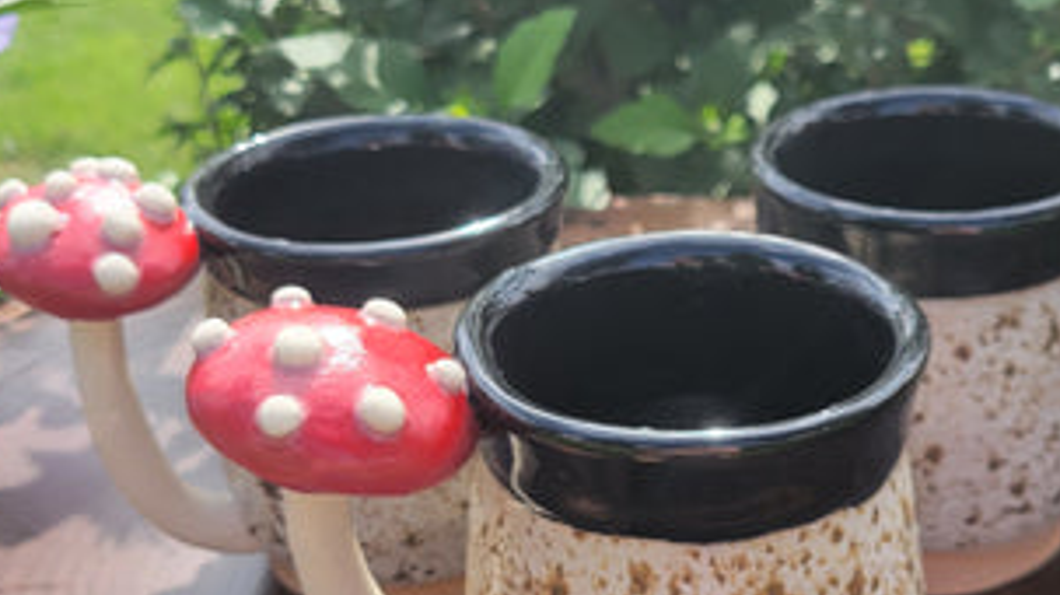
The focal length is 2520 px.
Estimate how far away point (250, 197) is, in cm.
59.5
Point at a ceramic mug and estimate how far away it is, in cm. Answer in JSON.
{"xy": [631, 537], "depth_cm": 45.8}
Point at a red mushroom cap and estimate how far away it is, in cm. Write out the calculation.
Location: (330, 397)
Endpoints: (194, 369), (474, 428)
Apparent size = sqrt((474 - 194)^2 + (428 - 369)^2) = 286 px
Real size: about 5.1 cm
Distance from the camera = focal length * real size / apparent size = 2520 * 5.1 / 286 = 44.9 cm
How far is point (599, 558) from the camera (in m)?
0.46
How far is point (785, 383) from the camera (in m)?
0.53
